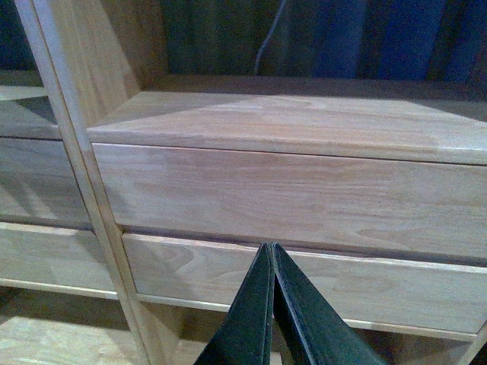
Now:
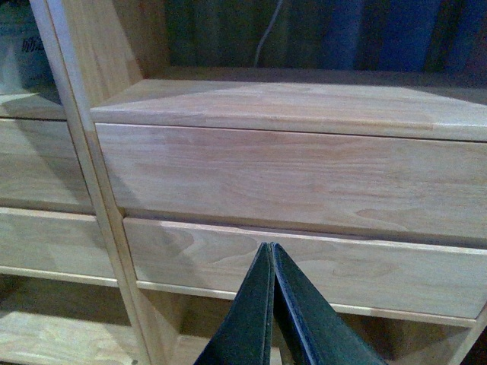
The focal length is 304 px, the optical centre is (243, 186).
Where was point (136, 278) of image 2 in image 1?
[136, 291]
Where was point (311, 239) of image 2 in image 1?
[312, 257]
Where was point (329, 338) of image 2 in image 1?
on the gripper
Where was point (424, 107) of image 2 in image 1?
[428, 126]
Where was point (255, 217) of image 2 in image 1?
[255, 236]
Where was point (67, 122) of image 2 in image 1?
[63, 142]
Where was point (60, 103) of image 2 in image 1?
[55, 122]
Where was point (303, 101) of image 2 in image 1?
[304, 119]
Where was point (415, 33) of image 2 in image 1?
[418, 40]
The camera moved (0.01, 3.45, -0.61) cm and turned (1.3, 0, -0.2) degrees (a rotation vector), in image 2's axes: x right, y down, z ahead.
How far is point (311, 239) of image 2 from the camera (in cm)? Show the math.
Match in image 1: (312, 257)
Lens distortion: small
With the camera's turn undone = (312, 257) rotated by (-1.3, 0, 0.2) degrees = (312, 265)
Disparity in y = 265 - 239 = 26 px
Pixels from centre = 265 - 186 = 79 px
Depth = (focal length * move down - pixels from centre * move ahead) / disparity = (304 * 3.45 - 79 * (-0.61)) / 26 = (1048.8 - (-48.19)) / 26 = 1096.99 / 26 = 42.2 cm
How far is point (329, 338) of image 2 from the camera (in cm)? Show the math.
Match in image 1: it moves with the camera, so can't triangulate
Depth ≈ 6.1 cm
